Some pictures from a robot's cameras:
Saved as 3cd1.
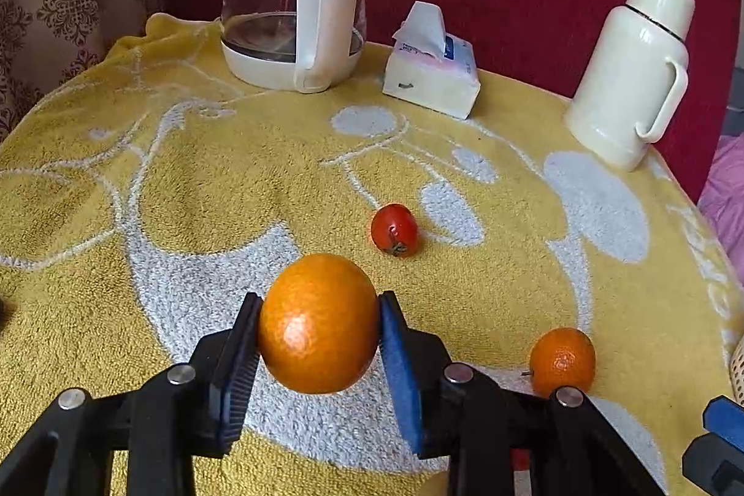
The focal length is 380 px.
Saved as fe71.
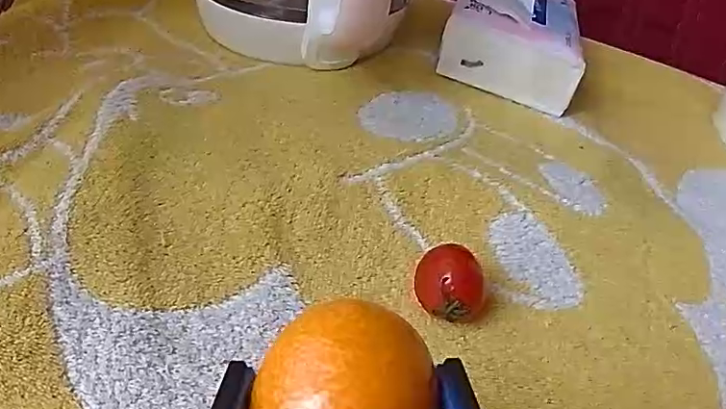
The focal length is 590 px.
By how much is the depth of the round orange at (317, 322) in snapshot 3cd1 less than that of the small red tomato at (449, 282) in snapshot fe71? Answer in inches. 5 in
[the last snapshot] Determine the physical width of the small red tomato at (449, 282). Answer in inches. 1 in
